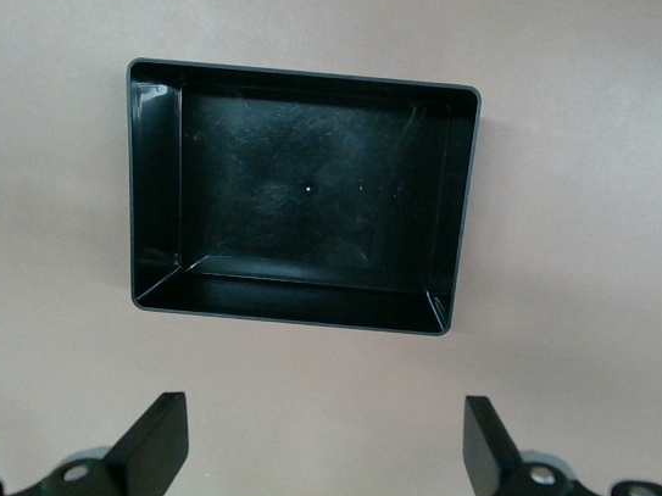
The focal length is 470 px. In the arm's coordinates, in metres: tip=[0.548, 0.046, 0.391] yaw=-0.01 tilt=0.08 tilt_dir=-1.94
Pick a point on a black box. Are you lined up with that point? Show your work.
Black box: pixel (159, 187)
Where the gripper would land: (357, 224)
Error right in the picture ≈ -0.209 m
Error up in the picture ≈ 0.049 m
Picture right, in the arm's axes = (cos(yaw), sin(yaw)) = (cos(-0.01), sin(-0.01)) = (1.000, -0.010)
Picture up, in the arm's axes = (-sin(yaw), cos(yaw)) = (0.010, 1.000)
Move = error right × picture right + error up × picture up = -0.209 × (1.000, -0.010) + 0.049 × (0.010, 1.000) = (-0.209, 0.051) m
Goal = tip + move = (0.548, 0.046) + (-0.209, 0.051) = (0.339, 0.097) m
Length of the move = √((-0.209)² + 0.051²) = 0.215 m
Lined up (within 0.02 m)? 0.215 ≥ 0.02, so no
